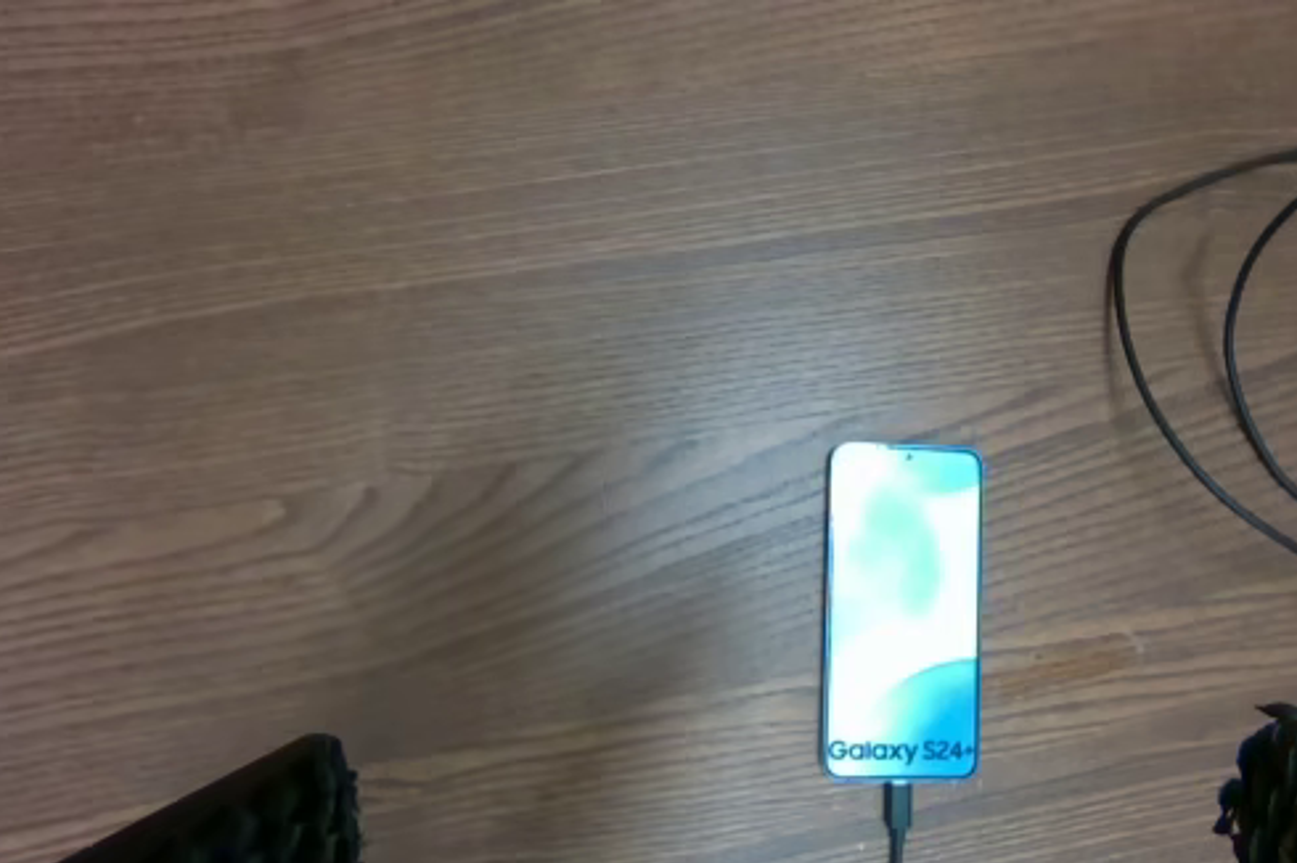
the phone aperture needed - 3 in
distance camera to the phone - 16 in
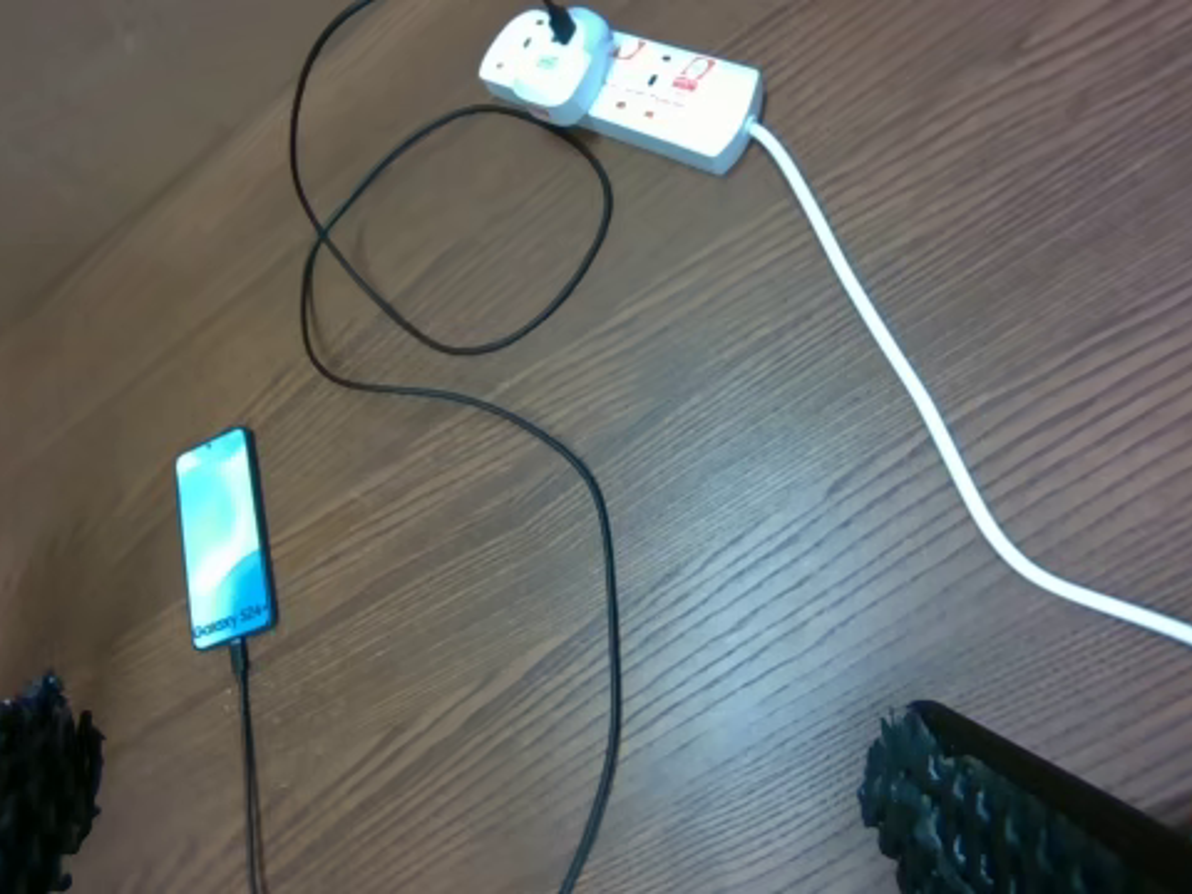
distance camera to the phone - 23 in
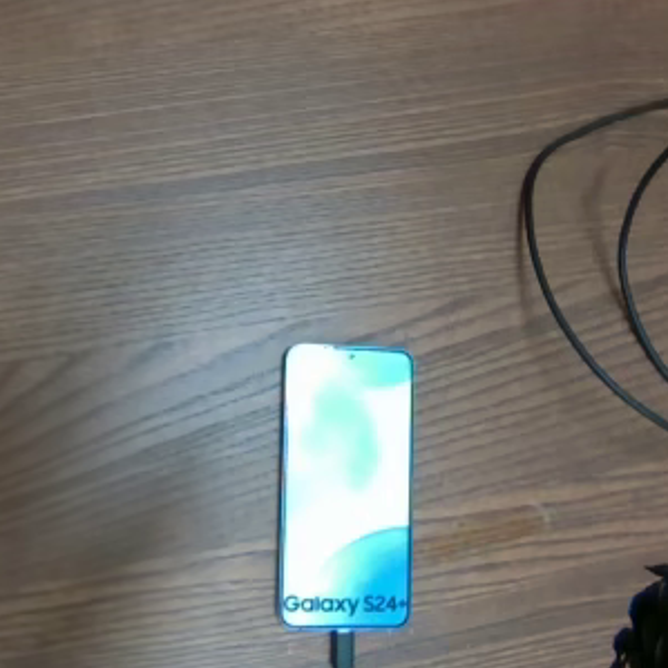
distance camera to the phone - 16 in
